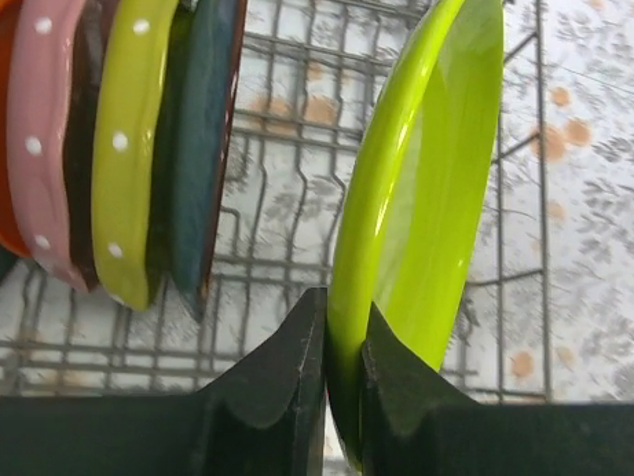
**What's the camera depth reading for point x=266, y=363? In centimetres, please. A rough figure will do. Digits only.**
10

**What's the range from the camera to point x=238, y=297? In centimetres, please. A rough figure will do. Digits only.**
40

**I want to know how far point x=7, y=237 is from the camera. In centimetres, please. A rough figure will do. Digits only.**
28

